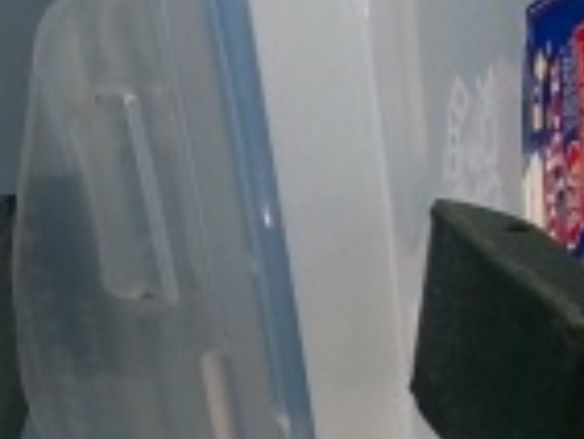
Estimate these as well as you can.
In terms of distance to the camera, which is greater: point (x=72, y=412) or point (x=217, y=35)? point (x=72, y=412)
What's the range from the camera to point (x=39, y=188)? approx. 4.1 in
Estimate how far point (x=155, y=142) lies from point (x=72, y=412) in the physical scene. approx. 1.6 in
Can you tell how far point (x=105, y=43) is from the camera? approx. 3.7 in
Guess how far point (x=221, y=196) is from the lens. approx. 3.7 in
